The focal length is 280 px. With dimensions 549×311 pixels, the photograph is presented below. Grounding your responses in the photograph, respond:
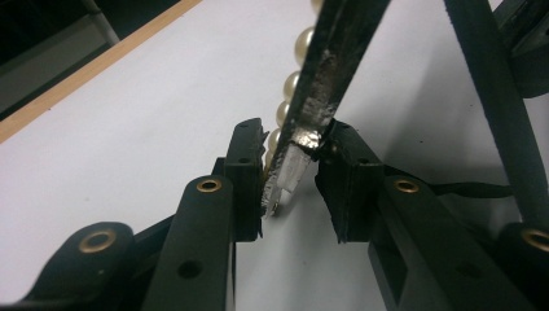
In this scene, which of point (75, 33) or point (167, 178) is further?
point (75, 33)

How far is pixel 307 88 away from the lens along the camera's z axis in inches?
2.39

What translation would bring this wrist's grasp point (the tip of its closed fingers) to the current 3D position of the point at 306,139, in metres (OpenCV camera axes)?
(0.003, 0.000, -0.035)

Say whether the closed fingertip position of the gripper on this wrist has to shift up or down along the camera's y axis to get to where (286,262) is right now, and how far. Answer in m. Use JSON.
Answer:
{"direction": "down", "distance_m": 0.054}

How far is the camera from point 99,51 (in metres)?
1.591

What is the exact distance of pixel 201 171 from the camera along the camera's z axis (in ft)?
0.589

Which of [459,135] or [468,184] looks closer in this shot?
[468,184]

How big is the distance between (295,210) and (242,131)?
0.201 feet

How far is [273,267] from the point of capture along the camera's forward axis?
0.130 m

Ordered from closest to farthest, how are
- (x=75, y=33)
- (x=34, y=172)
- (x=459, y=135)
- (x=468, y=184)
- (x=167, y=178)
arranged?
(x=468, y=184)
(x=459, y=135)
(x=167, y=178)
(x=34, y=172)
(x=75, y=33)

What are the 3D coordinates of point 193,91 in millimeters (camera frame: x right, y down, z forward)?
(-71, -56, 246)

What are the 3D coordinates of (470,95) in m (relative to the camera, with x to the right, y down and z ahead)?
(0.124, -0.038, 0.177)

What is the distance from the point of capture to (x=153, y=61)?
30.3cm

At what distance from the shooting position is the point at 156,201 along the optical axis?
6.73 inches

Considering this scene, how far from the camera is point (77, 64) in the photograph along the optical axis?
58.76 inches

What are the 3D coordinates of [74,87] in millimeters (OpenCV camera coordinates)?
(-238, -81, 331)

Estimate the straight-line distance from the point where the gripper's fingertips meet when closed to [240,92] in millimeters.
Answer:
134

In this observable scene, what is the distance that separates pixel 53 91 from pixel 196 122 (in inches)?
9.92

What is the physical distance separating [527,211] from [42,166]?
0.948 ft

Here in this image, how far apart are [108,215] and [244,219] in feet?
0.421

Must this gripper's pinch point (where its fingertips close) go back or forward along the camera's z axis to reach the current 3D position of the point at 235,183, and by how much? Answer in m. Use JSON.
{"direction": "back", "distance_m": 0.027}

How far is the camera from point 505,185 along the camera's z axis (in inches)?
5.27

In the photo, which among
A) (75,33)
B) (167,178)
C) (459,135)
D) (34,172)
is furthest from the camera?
(75,33)

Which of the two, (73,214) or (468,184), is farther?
(73,214)

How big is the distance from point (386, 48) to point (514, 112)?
173 mm

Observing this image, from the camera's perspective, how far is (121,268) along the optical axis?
54 millimetres

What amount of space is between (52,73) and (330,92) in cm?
178.9
